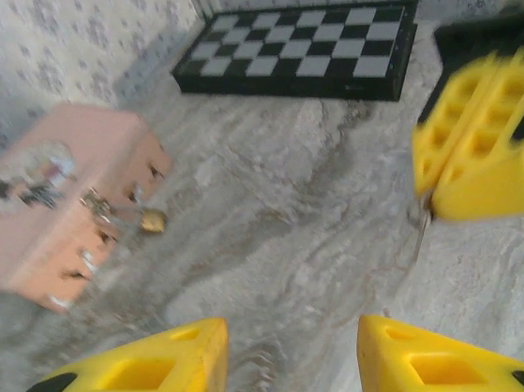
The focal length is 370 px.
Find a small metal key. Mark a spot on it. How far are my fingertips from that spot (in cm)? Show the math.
Where the fingertips would meet: at (290, 337), depth: about 9.3 cm
Small metal key: at (153, 219), depth: about 44.6 cm
Forward = object depth - fingertip depth = 44.6 - 9.3 = 35.3 cm
Right of the fingertips: about -16.2 cm
Down from the fingertips: about -1.0 cm
Total distance = sqrt(forward^2 + right^2 + down^2) = sqrt(35.3^2 + (-16.2)^2 + (-1.0)^2) = 38.9 cm
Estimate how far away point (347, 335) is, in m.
0.330
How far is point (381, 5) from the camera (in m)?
0.554
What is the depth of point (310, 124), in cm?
49.9
